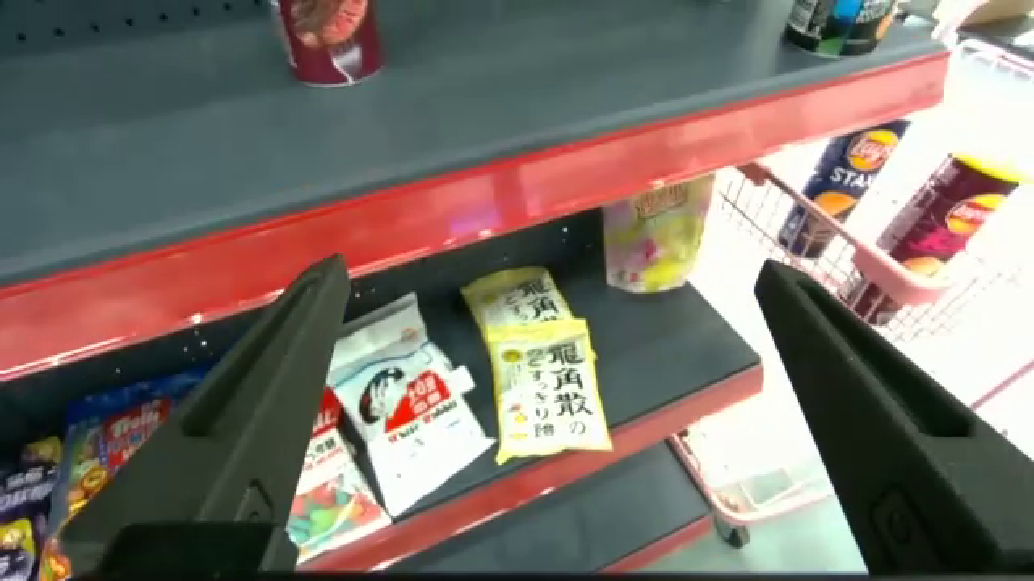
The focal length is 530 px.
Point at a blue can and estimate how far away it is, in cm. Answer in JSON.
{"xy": [857, 154], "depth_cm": 60.1}
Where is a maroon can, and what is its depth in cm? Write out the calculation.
Location: (328, 26)
Edge pixels: (285, 43), (378, 43)
Size in the image = 378 − 285 = 93 px
Physical size ≈ 6.3 cm
Depth = focal length × physical size ÷ size in the image = 530 × 6.3 ÷ 93 = 35.9 cm
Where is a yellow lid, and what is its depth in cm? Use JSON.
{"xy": [1004, 171], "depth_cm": 48.7}
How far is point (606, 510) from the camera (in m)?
0.959
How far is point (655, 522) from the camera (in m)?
0.947
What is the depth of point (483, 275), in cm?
78.8
